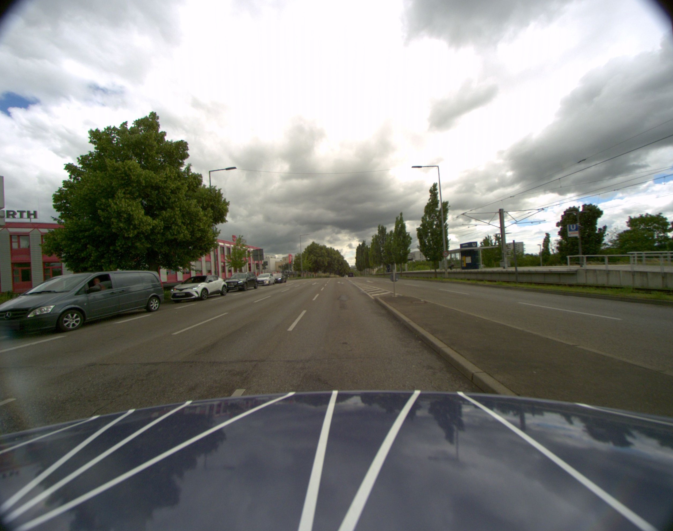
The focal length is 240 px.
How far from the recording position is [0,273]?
83.9ft

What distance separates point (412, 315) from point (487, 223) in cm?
2364

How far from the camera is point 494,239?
45095 millimetres

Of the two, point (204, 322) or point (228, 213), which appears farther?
point (228, 213)

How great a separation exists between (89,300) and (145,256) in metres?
10.4

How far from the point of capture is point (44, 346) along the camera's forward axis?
6043 mm

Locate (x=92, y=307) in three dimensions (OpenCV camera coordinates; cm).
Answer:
(-798, 138, 796)

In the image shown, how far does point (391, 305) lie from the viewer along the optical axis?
949 centimetres

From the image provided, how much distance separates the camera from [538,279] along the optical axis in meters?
19.8

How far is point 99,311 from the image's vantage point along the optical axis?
8133 mm

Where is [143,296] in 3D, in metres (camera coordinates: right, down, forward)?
(-7.93, 1.29, 10.00)

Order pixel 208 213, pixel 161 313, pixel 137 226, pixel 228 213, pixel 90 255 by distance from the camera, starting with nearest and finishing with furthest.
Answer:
1. pixel 161 313
2. pixel 137 226
3. pixel 90 255
4. pixel 208 213
5. pixel 228 213

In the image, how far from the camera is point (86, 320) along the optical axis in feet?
25.4

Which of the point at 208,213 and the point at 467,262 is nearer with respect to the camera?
the point at 208,213

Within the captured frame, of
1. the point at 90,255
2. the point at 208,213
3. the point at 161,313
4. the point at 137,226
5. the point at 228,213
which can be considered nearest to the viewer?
the point at 161,313

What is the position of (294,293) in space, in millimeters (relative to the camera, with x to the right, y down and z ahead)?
(-2944, 1999, 17063)

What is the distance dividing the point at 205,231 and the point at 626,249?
42.7 meters

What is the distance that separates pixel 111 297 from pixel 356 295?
1118cm

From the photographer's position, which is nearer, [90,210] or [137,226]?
[137,226]

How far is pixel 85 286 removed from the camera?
26.1 ft

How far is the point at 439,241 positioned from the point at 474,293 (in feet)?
42.2

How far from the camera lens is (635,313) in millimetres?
7293

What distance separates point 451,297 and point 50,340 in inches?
583
